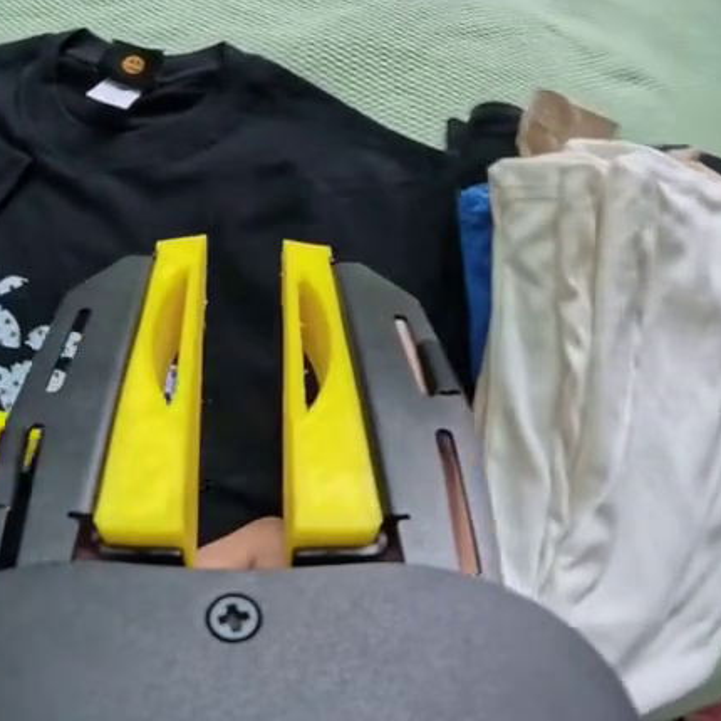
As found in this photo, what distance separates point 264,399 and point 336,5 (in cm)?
34.3

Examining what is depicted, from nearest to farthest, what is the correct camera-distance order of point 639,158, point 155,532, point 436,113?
point 155,532, point 639,158, point 436,113

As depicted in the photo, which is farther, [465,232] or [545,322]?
[465,232]

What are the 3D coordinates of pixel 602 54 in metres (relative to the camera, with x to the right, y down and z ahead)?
(0.271, -0.293, 0.394)

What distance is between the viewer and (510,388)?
196 mm

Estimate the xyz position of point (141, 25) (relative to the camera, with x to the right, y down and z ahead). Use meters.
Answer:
(-0.177, -0.282, 0.298)

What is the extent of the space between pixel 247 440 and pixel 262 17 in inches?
13.39

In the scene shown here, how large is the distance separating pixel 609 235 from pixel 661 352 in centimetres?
6.2

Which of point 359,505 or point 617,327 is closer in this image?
point 359,505

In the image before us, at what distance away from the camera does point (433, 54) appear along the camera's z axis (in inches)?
13.51

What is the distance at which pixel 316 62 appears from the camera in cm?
32.0

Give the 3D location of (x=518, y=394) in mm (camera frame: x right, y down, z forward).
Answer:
(66, 15, 193)

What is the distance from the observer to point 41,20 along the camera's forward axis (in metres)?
0.279

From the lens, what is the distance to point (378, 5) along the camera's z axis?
0.346 meters

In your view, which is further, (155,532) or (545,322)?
(545,322)

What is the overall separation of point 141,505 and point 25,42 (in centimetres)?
42.7

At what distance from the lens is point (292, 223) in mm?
288

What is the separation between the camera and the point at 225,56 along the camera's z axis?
0.289 meters

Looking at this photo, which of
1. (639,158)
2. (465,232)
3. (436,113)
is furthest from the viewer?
(436,113)

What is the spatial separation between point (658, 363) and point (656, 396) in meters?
0.015

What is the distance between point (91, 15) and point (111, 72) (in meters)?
0.102

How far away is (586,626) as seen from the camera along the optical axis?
0.561 ft

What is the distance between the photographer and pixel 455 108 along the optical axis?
1.091 ft
